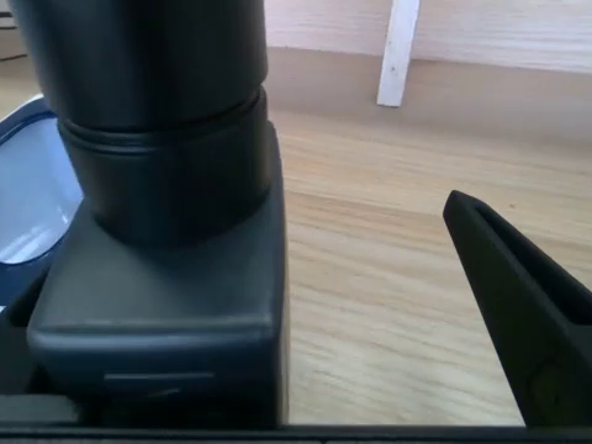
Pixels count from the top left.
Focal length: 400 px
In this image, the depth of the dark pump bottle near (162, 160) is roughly 5.3 centimeters.
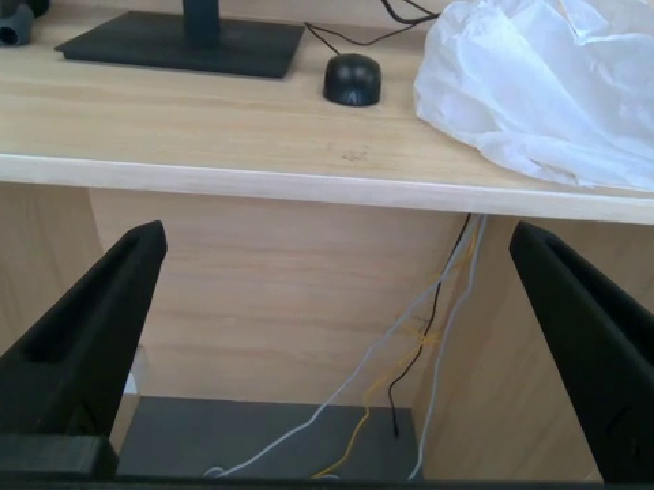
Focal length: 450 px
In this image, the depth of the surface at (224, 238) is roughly 82.3 centimeters.
